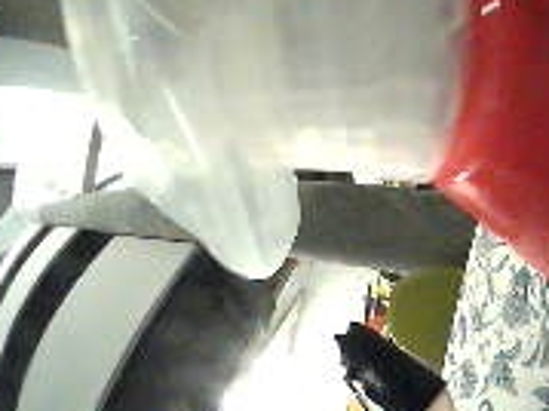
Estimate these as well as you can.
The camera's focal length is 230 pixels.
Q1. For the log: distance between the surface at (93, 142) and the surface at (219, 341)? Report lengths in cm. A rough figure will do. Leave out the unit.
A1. 352

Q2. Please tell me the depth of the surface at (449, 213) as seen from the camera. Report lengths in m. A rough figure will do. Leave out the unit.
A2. 1.21

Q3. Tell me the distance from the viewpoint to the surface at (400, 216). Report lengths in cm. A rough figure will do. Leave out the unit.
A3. 132

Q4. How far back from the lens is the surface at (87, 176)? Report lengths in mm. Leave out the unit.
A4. 3188

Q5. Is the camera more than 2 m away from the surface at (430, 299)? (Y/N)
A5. N.

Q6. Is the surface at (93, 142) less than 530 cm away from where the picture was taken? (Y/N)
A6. Y.

